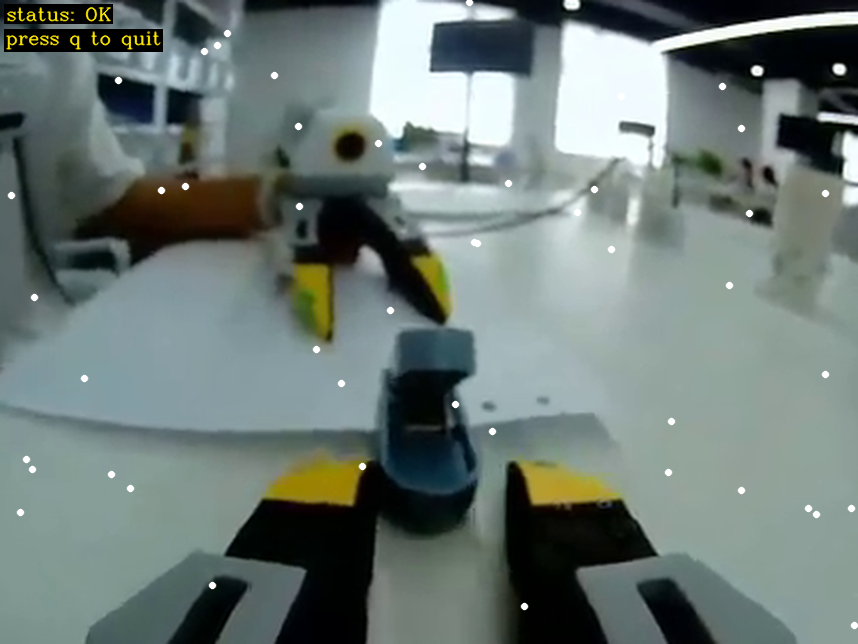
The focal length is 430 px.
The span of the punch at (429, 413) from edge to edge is 1.0in.
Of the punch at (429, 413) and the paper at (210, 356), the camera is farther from the paper.
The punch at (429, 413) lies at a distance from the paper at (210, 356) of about 5.4in.
